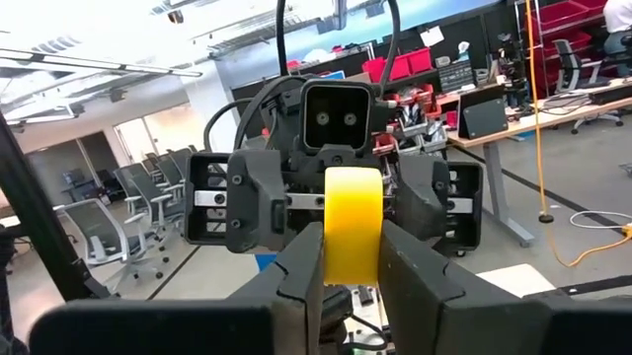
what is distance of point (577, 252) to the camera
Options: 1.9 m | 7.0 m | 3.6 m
1.9 m
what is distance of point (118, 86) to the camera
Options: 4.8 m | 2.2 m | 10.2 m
4.8 m
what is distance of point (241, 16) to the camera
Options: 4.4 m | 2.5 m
4.4 m
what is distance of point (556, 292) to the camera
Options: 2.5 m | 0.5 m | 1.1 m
0.5 m
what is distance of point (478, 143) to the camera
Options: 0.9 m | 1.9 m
1.9 m
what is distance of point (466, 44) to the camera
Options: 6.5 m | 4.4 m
4.4 m
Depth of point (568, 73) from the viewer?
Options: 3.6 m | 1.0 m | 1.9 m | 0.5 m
3.6 m
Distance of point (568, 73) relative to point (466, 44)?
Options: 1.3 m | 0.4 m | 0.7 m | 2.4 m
1.3 m
